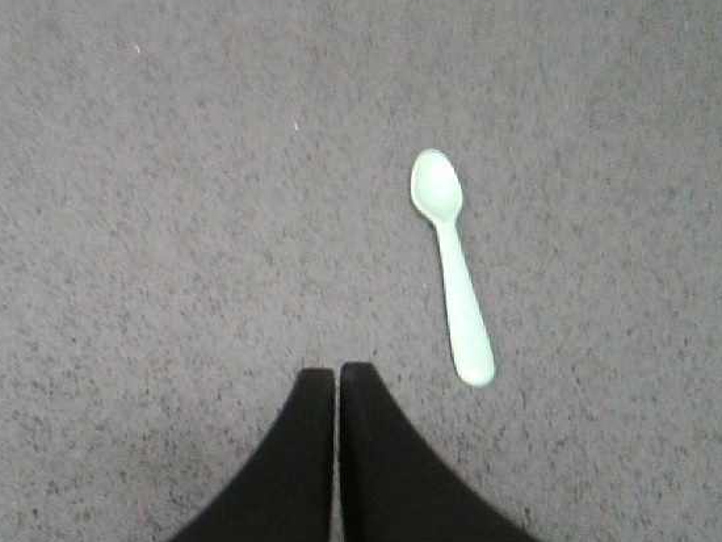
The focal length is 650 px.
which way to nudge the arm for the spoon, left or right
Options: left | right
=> right
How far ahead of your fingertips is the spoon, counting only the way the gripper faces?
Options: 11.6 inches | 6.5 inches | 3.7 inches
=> 11.6 inches
